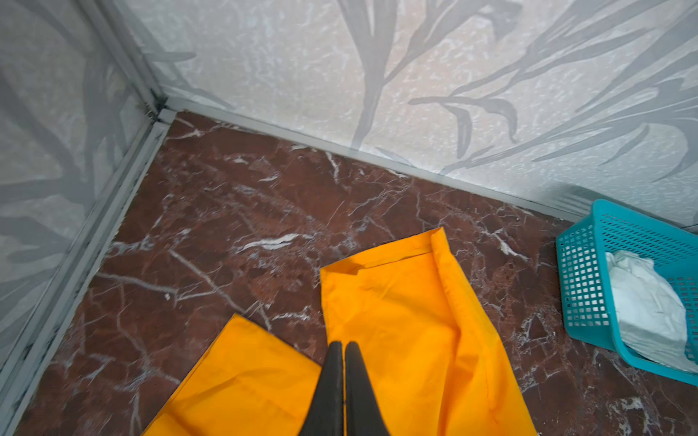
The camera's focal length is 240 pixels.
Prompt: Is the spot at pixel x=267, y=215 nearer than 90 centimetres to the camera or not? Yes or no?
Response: yes

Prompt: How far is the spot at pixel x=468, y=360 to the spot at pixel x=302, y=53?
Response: 50.6 centimetres

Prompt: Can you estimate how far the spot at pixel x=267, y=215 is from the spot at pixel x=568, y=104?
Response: 49.5 centimetres

